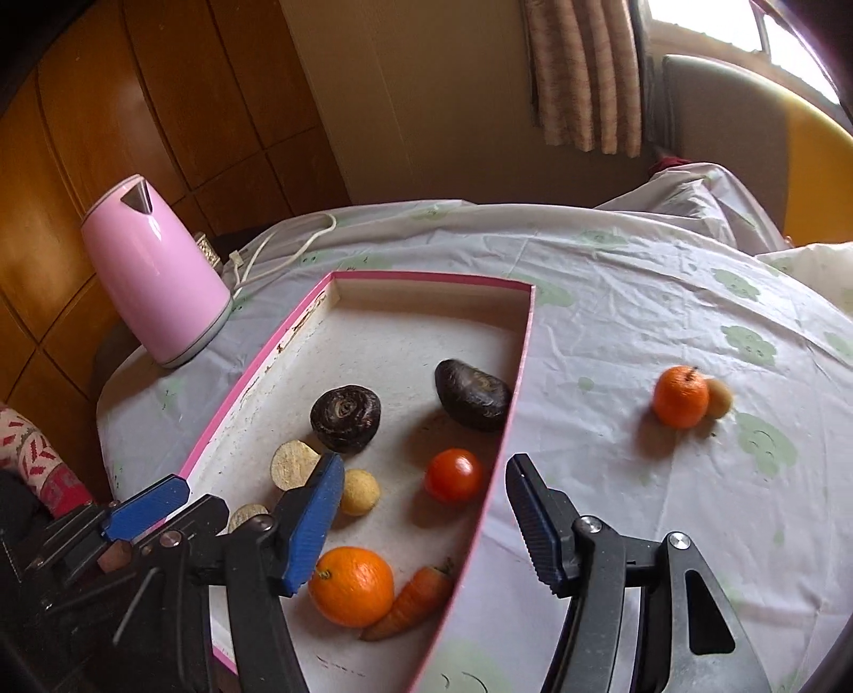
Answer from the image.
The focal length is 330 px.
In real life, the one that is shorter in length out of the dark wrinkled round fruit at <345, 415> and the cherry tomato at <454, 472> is the cherry tomato.
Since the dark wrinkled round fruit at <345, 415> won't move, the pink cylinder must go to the right in the image to meet it.
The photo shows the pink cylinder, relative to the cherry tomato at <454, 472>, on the left.
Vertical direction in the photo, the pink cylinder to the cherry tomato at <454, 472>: down.
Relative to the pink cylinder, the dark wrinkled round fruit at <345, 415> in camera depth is closer.
